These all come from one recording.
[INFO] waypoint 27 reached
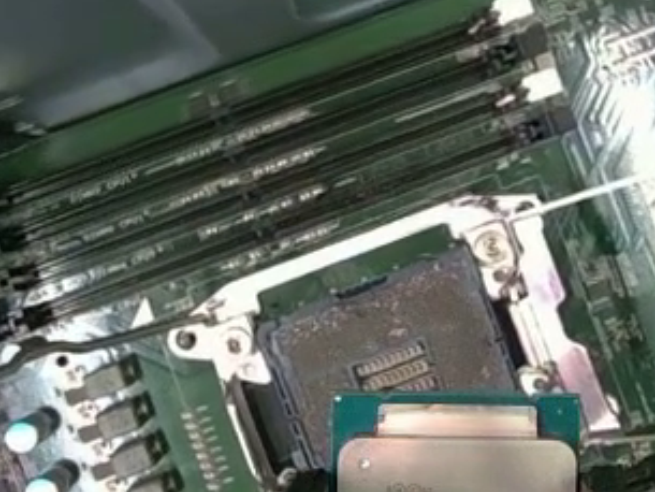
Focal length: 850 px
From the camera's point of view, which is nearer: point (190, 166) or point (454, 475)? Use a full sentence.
Measured from the camera, the closer of point (190, 166) and point (454, 475) is point (454, 475).
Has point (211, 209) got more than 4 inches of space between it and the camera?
yep
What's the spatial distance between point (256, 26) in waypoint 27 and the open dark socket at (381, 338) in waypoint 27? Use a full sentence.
Between point (256, 26) in waypoint 27 and the open dark socket at (381, 338) in waypoint 27, the distance is 3.3 inches.
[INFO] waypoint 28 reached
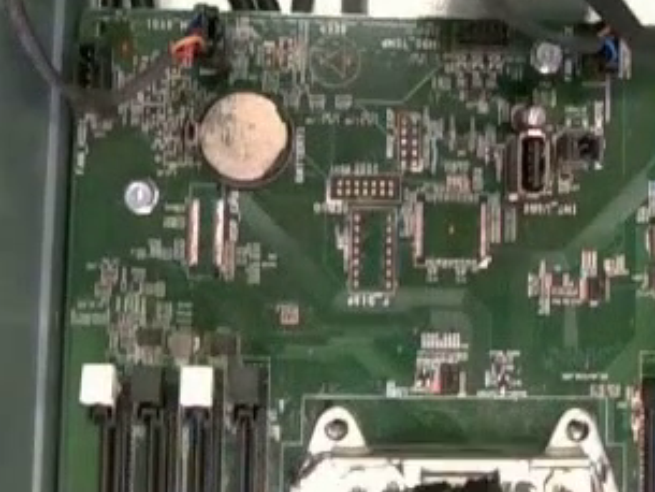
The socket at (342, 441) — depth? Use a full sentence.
The distance from the camera to the socket at (342, 441) is 8.0 inches.
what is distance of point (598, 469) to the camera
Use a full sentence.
The photo places point (598, 469) at a depth of 7.8 inches.
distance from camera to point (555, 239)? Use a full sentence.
Seen from the camera, point (555, 239) lies at a depth of 7.9 inches.
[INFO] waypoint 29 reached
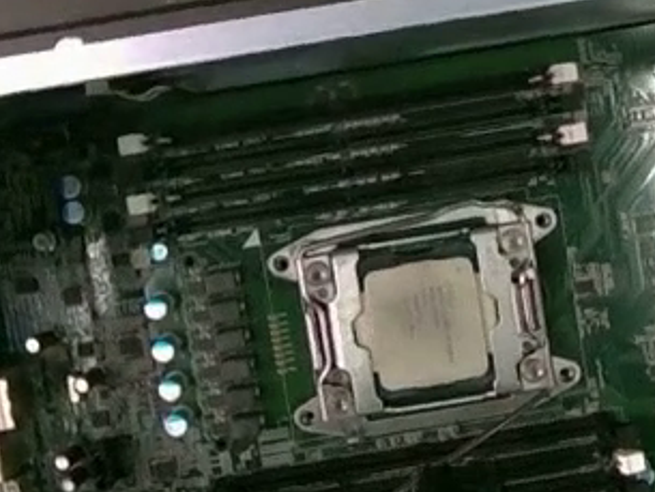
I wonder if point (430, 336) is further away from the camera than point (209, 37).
yep
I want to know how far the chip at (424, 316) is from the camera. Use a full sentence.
In camera coordinates, the chip at (424, 316) has a depth of 11.8 inches.
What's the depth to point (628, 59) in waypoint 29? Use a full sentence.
Point (628, 59) in waypoint 29 is at a depth of 11.5 inches.
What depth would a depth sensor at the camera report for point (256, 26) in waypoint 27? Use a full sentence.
The z-distance from the camera to point (256, 26) in waypoint 27 is 7.9 inches.
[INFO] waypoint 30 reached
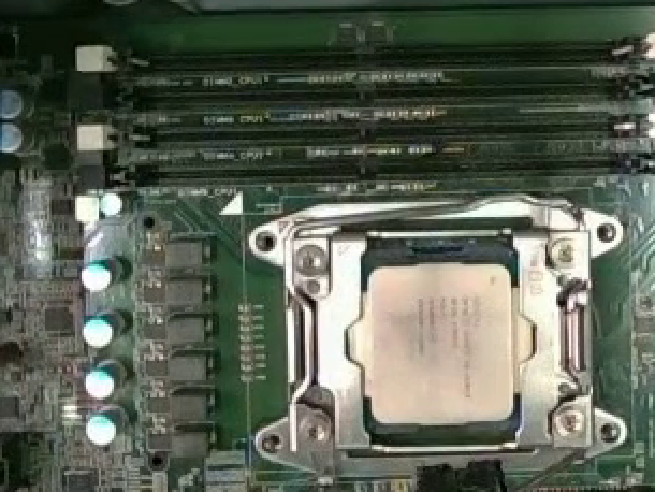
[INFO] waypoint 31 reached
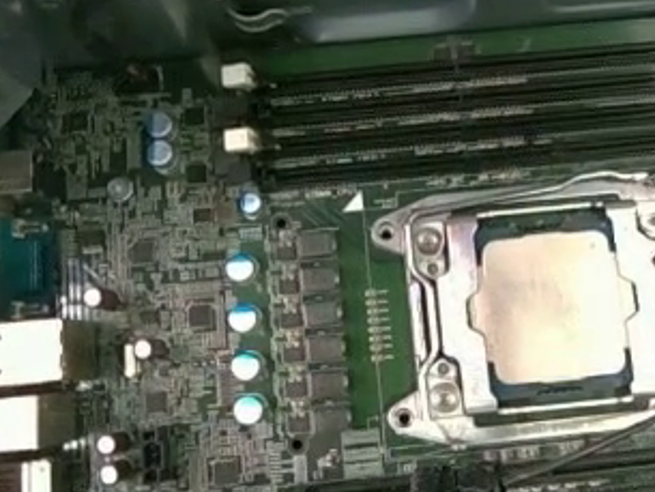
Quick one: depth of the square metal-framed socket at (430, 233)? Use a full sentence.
The square metal-framed socket at (430, 233) sits 10.3 inches from the camera.
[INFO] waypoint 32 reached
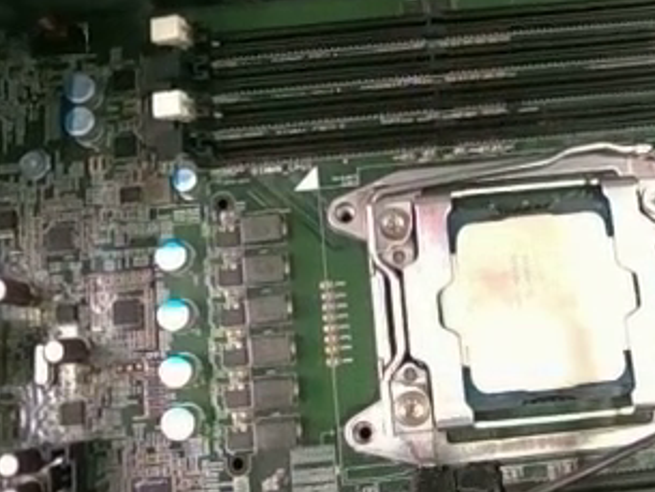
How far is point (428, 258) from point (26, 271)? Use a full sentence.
Measured in 3D, the distance from point (428, 258) to point (26, 271) is 4.2 inches.
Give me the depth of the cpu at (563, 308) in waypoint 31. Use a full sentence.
The camera sees the cpu at (563, 308) in waypoint 31 at a depth of 9.9 inches.
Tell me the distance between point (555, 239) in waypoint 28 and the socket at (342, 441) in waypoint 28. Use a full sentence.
Taking depth into account, point (555, 239) in waypoint 28 and the socket at (342, 441) in waypoint 28 are 2.7 inches apart.
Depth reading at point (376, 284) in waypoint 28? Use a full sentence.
Measured from the camera, point (376, 284) in waypoint 28 is 8.0 inches away.
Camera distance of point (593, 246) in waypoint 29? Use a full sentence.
Point (593, 246) in waypoint 29 sits 11.9 inches from the camera.
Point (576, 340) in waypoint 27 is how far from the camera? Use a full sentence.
The camera sees point (576, 340) in waypoint 27 at a depth of 8.8 inches.
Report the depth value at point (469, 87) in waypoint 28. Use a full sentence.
Point (469, 87) in waypoint 28 lies at roughly 7.9 inches from the camera.
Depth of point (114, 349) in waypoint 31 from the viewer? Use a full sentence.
The distance between the lens and point (114, 349) in waypoint 31 is 10.6 inches.
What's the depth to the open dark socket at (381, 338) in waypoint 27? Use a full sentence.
The distance from the camera to the open dark socket at (381, 338) in waypoint 27 is 8.8 inches.
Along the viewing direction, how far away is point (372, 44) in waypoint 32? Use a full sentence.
Point (372, 44) in waypoint 32 lies at roughly 9.1 inches from the camera.
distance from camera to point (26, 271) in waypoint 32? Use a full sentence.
The estimated depth of point (26, 271) in waypoint 32 from the camera is 9.2 inches.
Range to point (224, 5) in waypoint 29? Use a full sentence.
Point (224, 5) in waypoint 29 is at a depth of 6.0 inches.
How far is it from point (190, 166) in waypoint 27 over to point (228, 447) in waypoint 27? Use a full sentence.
A string stretched from point (190, 166) in waypoint 27 to point (228, 447) in waypoint 27 would measure 2.9 inches.
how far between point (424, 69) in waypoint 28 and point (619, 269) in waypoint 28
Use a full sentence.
Measured point to point, point (424, 69) in waypoint 28 and point (619, 269) in waypoint 28 are 2.6 inches apart.
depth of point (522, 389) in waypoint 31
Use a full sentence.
Along the camera's viewing axis, point (522, 389) in waypoint 31 is 9.9 inches out.
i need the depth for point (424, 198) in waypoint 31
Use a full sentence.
From the lens, point (424, 198) in waypoint 31 is about 10.5 inches away.
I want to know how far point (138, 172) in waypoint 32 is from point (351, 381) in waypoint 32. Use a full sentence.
The distance of point (138, 172) in waypoint 32 from point (351, 381) in waypoint 32 is about 3.1 inches.
